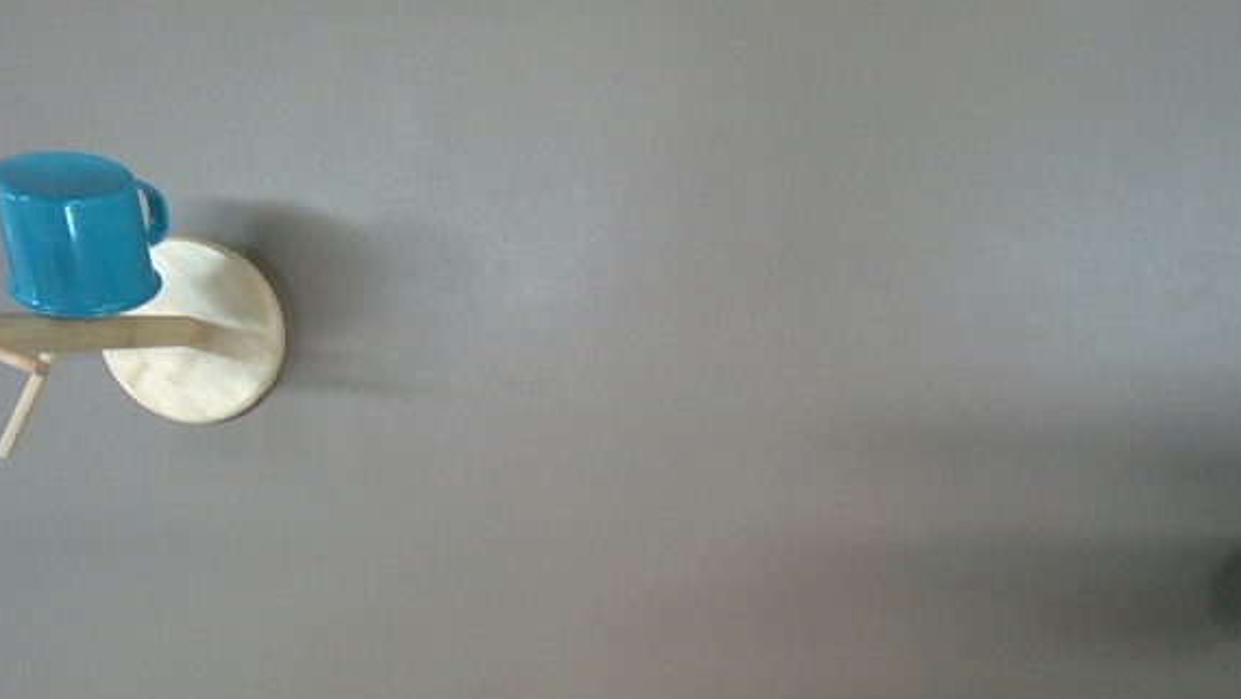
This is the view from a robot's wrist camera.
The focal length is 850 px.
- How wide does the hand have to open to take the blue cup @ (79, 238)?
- 9.0 cm
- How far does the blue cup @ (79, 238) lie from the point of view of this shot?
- 44.1 cm
